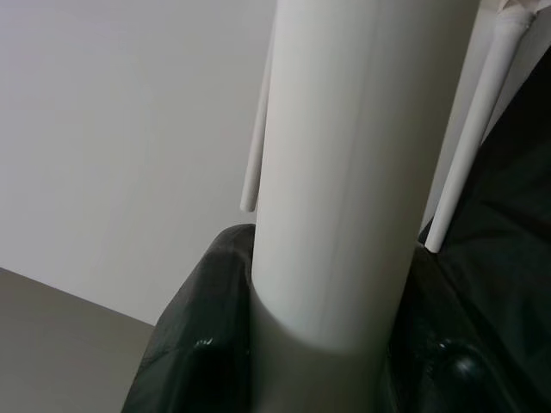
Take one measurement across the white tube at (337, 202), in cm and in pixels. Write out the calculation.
Actual size ~ 2.8 cm
Opposite edges: (260, 195), (421, 211)
Size in the image = sqrt((421 - 260)**2 + (211 - 195)**2) = 162 px
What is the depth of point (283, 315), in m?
0.062
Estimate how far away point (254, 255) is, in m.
0.066
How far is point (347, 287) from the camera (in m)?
0.059
